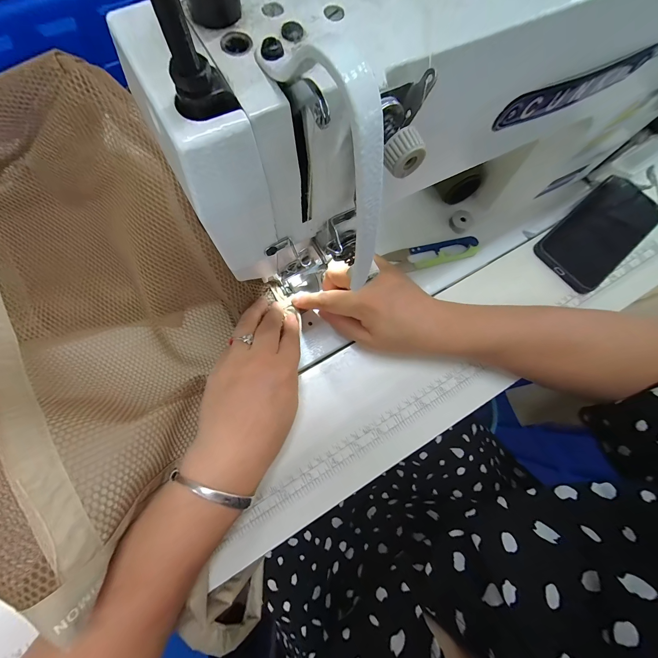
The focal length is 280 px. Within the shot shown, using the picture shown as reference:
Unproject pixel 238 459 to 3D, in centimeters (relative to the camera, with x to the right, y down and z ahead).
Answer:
(-6.3, 9.1, 19.9)

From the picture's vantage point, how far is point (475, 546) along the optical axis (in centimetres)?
21.9

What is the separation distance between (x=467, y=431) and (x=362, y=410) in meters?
0.247

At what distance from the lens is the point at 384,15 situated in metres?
0.107

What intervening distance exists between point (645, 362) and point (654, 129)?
9.87 inches

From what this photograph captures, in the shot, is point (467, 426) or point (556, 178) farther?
point (467, 426)

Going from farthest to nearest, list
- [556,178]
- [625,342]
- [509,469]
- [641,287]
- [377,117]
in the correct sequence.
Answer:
[509,469]
[641,287]
[556,178]
[625,342]
[377,117]

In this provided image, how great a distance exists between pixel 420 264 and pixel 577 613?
29.4 centimetres

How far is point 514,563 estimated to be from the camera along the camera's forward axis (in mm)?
202

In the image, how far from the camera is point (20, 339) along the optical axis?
24.8cm

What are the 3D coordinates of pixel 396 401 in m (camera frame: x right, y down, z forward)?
(0.067, 0.072, 0.284)

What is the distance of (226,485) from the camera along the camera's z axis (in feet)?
0.639

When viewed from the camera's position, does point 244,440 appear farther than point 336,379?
No

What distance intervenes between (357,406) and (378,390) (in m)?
0.026

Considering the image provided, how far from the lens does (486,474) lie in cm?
41.8

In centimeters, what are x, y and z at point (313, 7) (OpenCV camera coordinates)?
(-0.6, -11.8, 10.4)

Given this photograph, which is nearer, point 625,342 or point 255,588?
point 625,342

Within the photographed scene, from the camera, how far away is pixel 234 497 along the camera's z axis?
196mm

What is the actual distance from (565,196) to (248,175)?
16.73 inches

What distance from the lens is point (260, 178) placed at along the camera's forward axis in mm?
111

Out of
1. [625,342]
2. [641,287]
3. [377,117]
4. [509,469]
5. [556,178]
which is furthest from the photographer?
[509,469]

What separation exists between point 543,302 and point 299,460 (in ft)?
1.054

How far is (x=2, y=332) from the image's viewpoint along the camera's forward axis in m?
0.245
